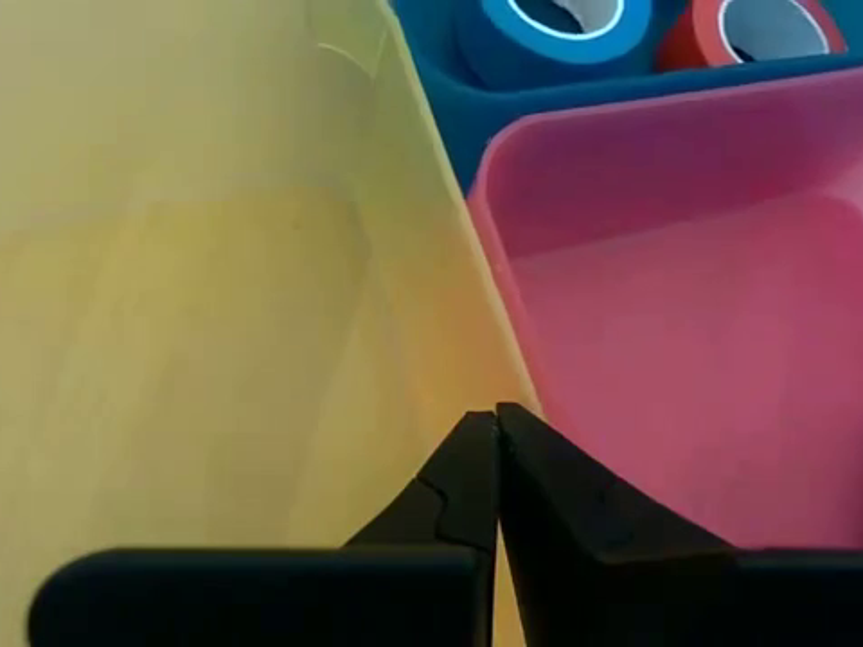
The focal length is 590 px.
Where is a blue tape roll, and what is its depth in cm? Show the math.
Pixel: (524, 54)
Edges: (459, 44), (642, 44)
Span in pixels = 642 - 459 = 183 px
Physical span ≈ 6.0 cm
Depth = focal length * physical span / span in pixels = 590 * 6.0 / 183 = 19.3 cm
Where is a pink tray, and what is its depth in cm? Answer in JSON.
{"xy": [747, 234], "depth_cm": 20.9}
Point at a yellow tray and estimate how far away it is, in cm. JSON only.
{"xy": [184, 335], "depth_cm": 16.4}
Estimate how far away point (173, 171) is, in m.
0.18
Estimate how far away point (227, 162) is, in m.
0.18
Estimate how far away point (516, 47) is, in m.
0.18
